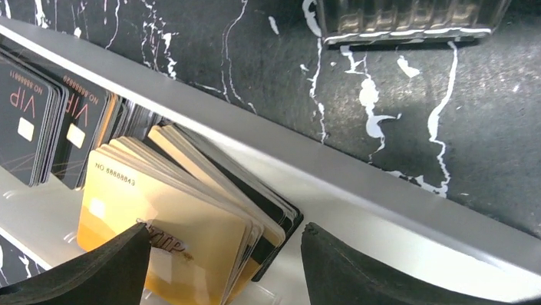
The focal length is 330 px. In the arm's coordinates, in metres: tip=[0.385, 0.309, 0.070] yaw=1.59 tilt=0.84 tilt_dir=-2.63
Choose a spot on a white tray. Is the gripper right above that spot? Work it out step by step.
White tray: at (408, 245)
Spot straight below the gripper: (211, 227)
Gap right in the image ≈ 0.081 m
Gap up in the image ≈ -0.013 m
Image right, in the arm's axes = (cos(yaw), sin(yaw)) = (cos(1.59), sin(1.59)) = (-0.019, 1.000)
Image up, in the arm's axes = (-sin(yaw), cos(yaw)) = (-1.000, -0.019)
Move = gap right × image right + gap up × image up = 0.081 × (-0.019, 1.000) + (-0.013) × (-1.000, -0.019) = (0.011, 0.081) m
Goal = tip + move = (0.385, 0.309) + (0.011, 0.081) = (0.396, 0.390) m
Distance to move = √(0.011² + 0.081²) = 0.082 m
Lined up (within 0.02 m)? 0.082 ≥ 0.02, so no
